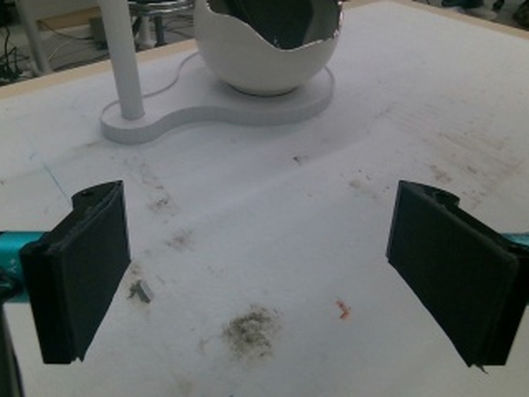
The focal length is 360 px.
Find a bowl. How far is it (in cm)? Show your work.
Position in the image: (266, 38)
Edges: (199, 47), (334, 47)
Size in the image = 334 − 199 = 135 px
Physical size ≈ 11.9 cm
Distance = focal length × physical size / size in the image = 360 × 11.9 / 135 = 31.7 cm
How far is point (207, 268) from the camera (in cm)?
21.5
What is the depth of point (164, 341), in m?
0.182
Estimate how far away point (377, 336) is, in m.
0.187
